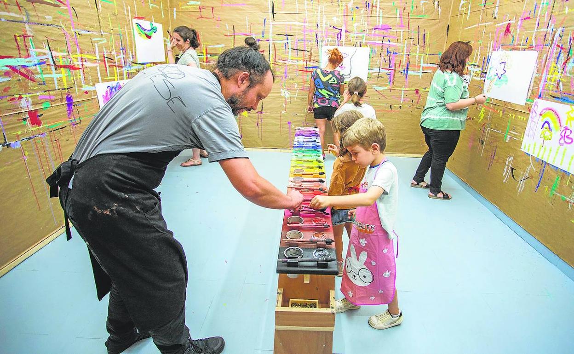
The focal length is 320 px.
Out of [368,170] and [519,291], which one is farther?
[519,291]

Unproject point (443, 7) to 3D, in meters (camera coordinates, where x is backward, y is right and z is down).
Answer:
(-4.12, 2.02, -2.19)

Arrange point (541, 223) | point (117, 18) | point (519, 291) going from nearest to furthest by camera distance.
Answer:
point (519, 291) < point (541, 223) < point (117, 18)

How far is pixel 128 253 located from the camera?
112cm

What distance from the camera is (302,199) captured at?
1.47 meters

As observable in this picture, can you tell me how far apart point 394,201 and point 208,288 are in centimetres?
123

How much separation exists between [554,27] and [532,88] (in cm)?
46

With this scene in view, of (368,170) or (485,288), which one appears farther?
(485,288)

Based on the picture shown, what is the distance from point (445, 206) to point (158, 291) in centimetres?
284

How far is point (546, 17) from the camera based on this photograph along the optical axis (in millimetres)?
2506

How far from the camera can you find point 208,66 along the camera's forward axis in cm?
441

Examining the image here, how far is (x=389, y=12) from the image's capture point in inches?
162

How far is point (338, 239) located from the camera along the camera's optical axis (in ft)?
6.79

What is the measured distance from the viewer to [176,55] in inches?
159

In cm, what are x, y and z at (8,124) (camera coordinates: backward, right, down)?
(-204, -178, -34)

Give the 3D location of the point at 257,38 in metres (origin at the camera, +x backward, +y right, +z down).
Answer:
(-4.25, -0.39, -1.84)

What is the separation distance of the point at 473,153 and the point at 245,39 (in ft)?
9.55

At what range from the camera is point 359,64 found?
14.1ft

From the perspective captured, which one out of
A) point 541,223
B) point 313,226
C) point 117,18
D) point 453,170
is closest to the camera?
point 313,226

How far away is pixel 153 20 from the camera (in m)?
3.84

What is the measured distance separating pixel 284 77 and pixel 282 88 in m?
0.14

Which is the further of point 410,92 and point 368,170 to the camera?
point 410,92

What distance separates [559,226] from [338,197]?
196 centimetres
